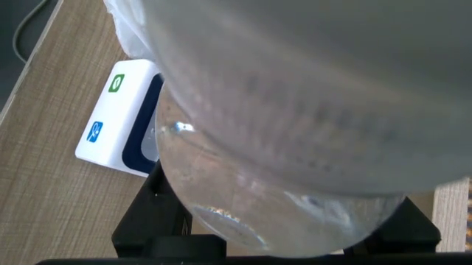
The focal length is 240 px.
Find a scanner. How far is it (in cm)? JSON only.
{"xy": [111, 125], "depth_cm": 22.1}
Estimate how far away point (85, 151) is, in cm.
22.2
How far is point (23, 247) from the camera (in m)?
0.202
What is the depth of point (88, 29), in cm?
23.1
